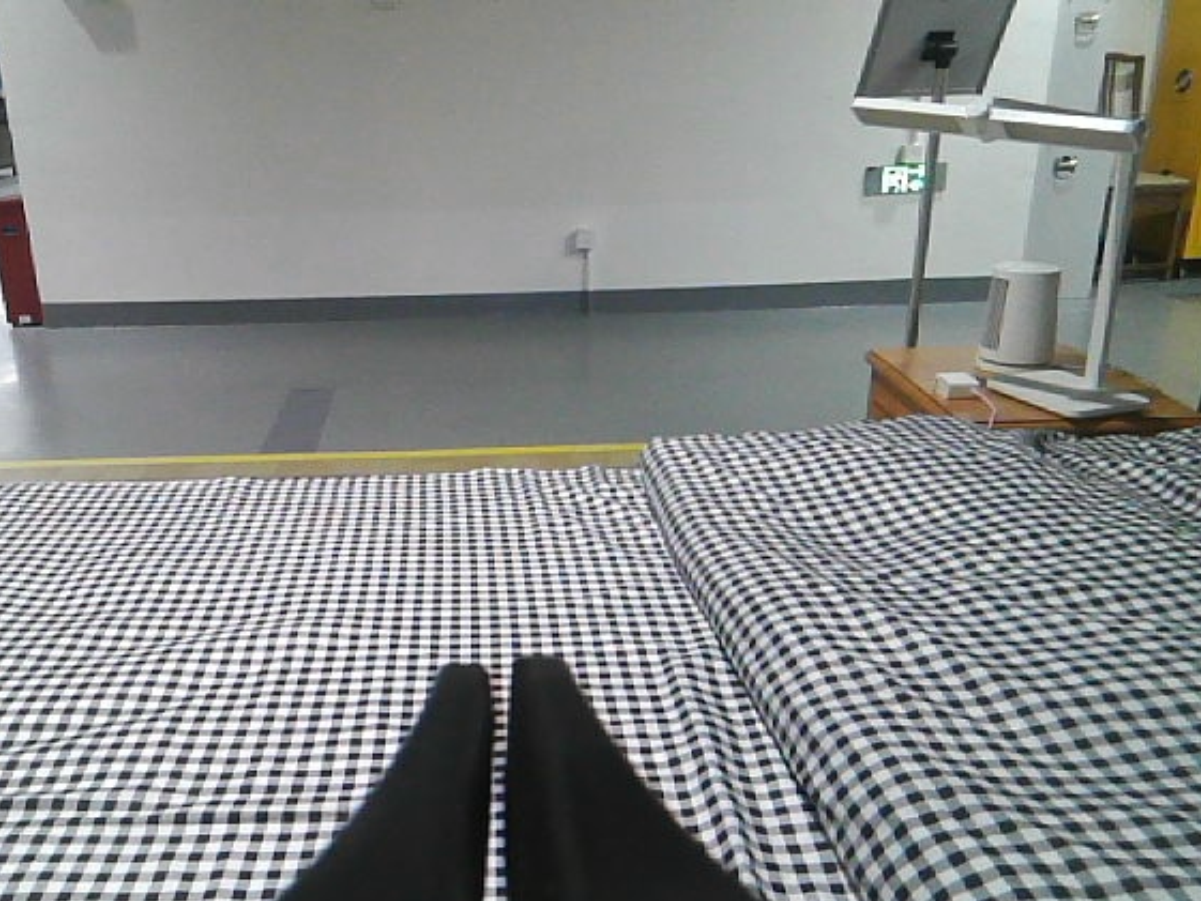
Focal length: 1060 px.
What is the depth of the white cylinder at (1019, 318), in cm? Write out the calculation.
Actual span ≈ 18.0 cm
Edges: (1015, 364), (1026, 262)
Span in pixels = √((1026 − 1015)² + (364 − 262)²) = 103 px
Distance = focal length × actual span / span in pixels = 1060 × 18.0 / 103 = 185.2 cm
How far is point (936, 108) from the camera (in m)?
1.588
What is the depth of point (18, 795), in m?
0.858
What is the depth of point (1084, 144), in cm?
146.2
